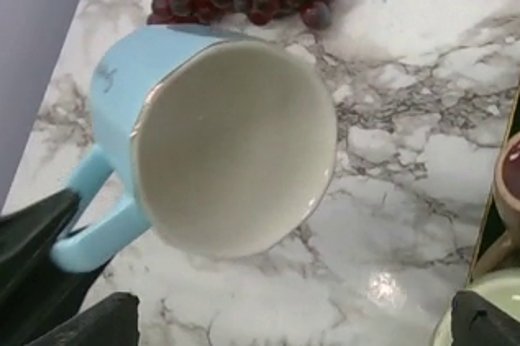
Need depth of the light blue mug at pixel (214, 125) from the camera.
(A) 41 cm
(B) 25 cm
B
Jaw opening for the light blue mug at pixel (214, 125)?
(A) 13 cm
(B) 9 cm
B
